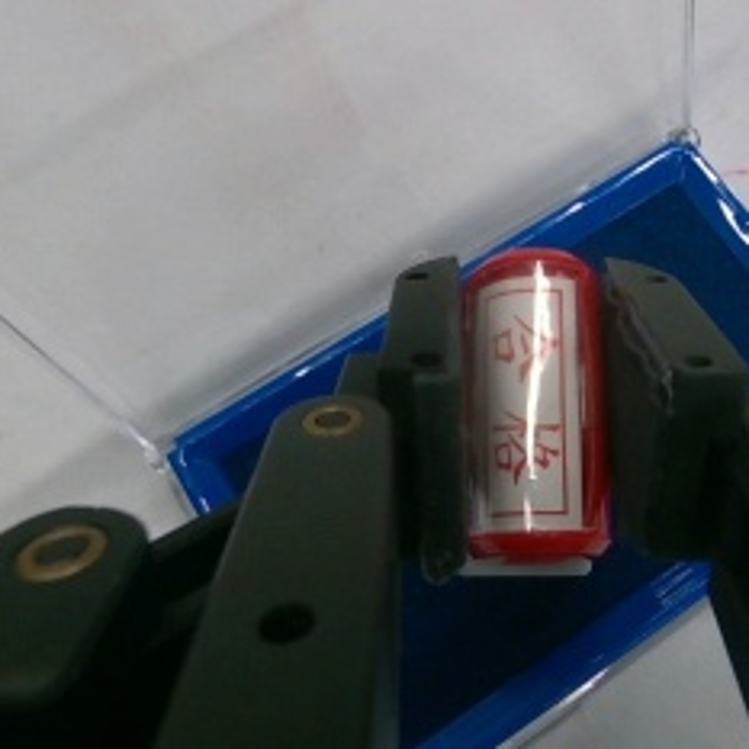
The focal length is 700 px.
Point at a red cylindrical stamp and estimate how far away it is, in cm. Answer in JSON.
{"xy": [535, 413], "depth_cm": 10.2}
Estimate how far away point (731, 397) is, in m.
0.082
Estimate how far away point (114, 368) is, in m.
0.160
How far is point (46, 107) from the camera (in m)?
0.179
